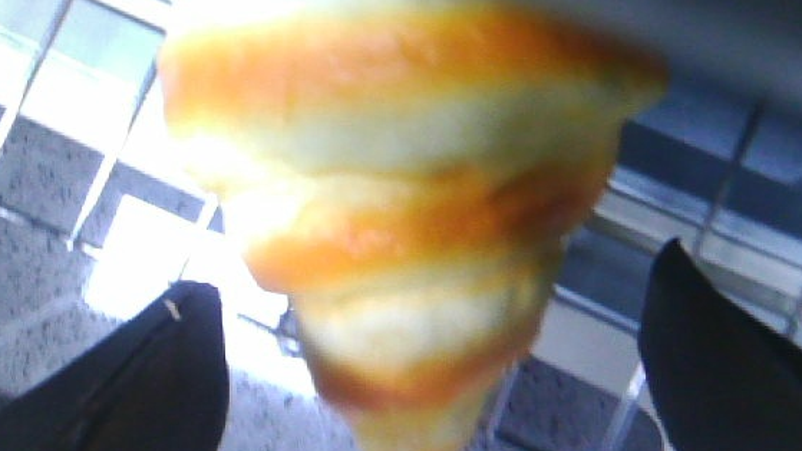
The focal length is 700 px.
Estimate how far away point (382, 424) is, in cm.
11.7
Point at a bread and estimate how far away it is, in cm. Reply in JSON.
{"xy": [399, 131], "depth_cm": 9.9}
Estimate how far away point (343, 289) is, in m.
0.109
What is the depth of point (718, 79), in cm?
18.6
